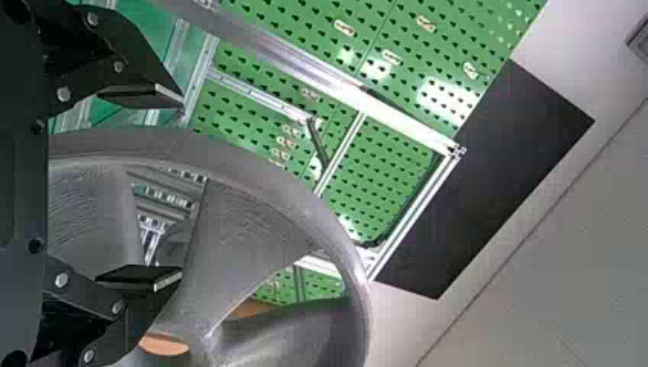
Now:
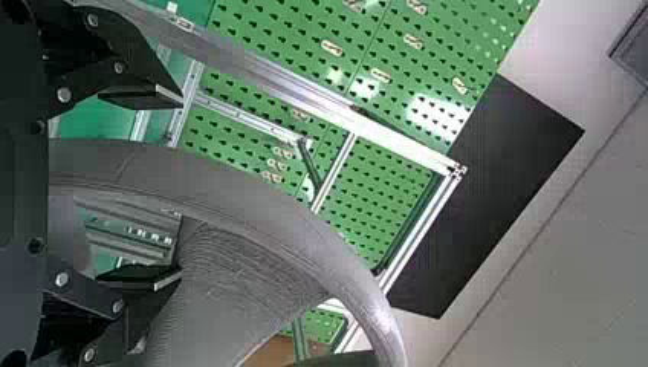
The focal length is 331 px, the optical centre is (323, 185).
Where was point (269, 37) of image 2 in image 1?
[283, 15]
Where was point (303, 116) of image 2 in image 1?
[313, 96]
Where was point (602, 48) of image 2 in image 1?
[621, 36]
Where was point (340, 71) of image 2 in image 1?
[351, 51]
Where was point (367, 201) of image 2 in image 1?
[372, 181]
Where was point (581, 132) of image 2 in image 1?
[591, 121]
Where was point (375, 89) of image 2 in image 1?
[385, 71]
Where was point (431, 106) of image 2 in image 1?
[441, 90]
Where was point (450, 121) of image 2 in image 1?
[458, 106]
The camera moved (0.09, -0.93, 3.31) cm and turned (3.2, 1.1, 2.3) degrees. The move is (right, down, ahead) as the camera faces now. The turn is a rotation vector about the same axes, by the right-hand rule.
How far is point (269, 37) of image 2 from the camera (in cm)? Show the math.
In image 1: (283, 15)
Lens distortion: small
With the camera's turn undone = (283, 15) rotated by (-3.2, -1.1, -2.3) degrees = (271, 39)
Shift in x = 271 - 269 = 2 px, too small to triangulate
Depth by eye ≈ 106.5 cm
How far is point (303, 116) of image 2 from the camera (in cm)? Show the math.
In image 1: (313, 96)
Lens distortion: small
With the camera's turn undone = (313, 96) rotated by (-3.2, -1.1, -2.3) degrees = (304, 116)
Shift in x = 304 - 303 = 1 px, too small to triangulate
Depth by eye ≈ 118.0 cm
